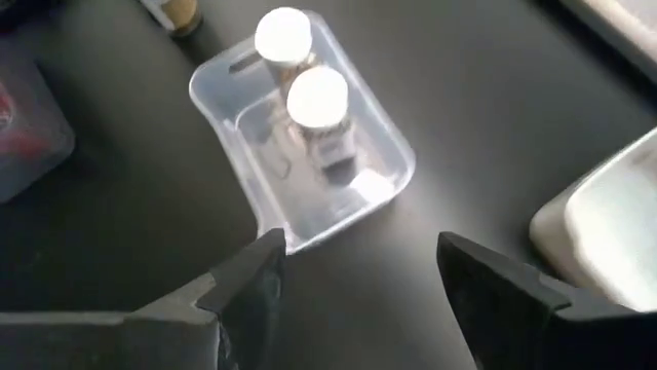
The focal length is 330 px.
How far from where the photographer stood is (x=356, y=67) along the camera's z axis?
1.246ft

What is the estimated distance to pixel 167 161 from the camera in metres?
0.377

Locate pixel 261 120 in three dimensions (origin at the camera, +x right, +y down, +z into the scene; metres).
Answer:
(-0.078, -0.075, 0.374)

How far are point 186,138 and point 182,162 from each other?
0.098 ft

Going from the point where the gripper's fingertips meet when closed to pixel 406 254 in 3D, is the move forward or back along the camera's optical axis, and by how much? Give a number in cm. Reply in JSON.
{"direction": "forward", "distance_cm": 21.5}

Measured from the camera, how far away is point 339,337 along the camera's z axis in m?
0.313

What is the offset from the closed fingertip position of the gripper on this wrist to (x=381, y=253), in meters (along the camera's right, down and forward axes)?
(0.039, 0.046, 0.218)

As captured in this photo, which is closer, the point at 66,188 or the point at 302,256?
the point at 302,256

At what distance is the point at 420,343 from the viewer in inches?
11.97

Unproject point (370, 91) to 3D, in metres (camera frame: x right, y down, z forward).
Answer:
(0.044, -0.107, 0.370)

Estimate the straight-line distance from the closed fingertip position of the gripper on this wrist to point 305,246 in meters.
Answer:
0.229

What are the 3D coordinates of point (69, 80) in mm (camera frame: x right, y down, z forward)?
(-334, -137, 419)

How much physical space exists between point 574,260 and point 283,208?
273 millimetres

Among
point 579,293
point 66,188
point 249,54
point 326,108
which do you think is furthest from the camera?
point 66,188

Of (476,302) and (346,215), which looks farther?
(346,215)

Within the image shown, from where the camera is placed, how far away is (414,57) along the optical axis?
375 mm

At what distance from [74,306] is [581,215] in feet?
1.702

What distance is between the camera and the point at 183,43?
414 mm

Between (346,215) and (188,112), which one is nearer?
(346,215)

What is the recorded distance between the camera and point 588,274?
0.280 m

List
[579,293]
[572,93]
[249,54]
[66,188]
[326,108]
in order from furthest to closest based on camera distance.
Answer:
[66,188], [572,93], [249,54], [326,108], [579,293]

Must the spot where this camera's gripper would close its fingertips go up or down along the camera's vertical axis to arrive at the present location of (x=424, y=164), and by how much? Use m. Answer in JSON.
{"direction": "up", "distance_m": 0.042}

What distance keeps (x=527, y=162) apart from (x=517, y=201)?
0.139 feet

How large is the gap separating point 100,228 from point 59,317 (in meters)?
0.404

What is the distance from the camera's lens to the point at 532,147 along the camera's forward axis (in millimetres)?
335

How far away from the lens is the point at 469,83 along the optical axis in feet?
1.179

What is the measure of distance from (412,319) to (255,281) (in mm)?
269
